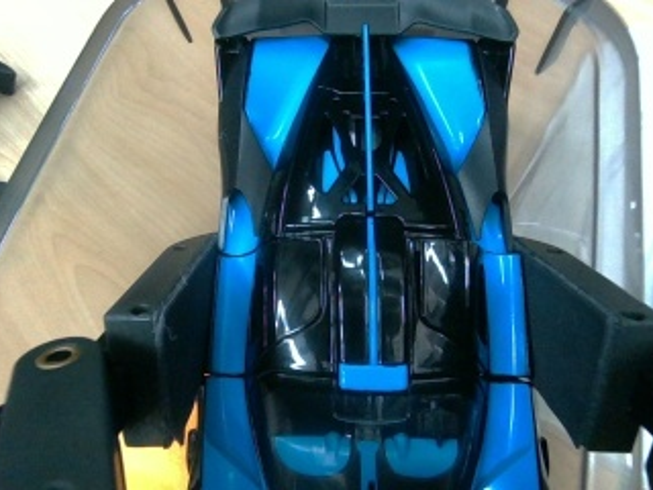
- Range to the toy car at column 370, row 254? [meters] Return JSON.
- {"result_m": 0.086}
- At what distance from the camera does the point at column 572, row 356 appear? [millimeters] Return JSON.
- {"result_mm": 75}
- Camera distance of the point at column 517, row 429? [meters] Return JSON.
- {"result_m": 0.081}
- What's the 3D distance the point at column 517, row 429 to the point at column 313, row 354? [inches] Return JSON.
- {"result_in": 1.6}
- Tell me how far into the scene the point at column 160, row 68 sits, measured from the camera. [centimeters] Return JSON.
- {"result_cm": 31.0}
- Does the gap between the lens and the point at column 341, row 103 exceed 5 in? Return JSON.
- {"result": false}
